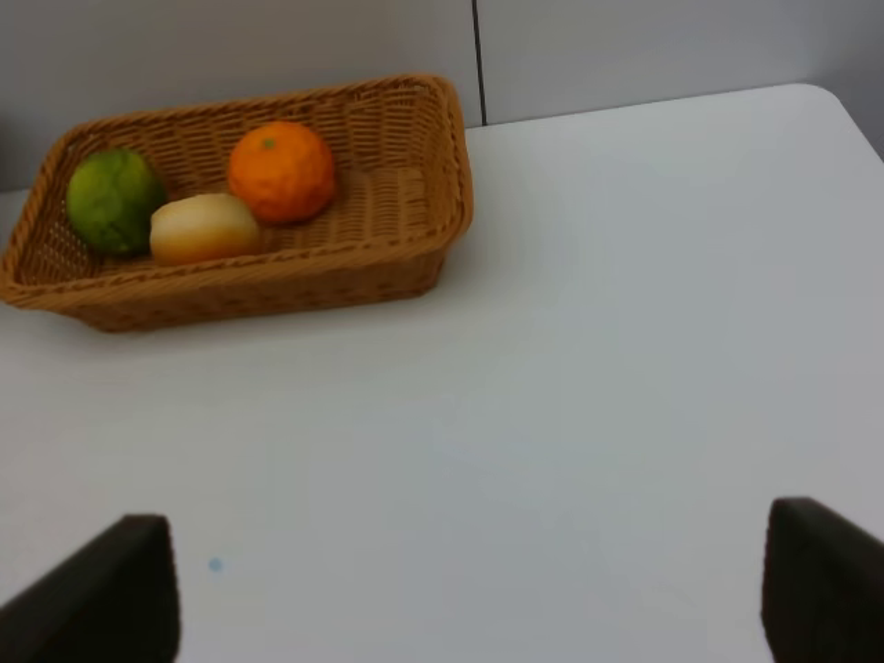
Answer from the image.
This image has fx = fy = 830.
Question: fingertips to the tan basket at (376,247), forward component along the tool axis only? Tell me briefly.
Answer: The tan basket at (376,247): 14.6in.

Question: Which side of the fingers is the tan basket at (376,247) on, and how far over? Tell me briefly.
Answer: Maybe 1.6in left.

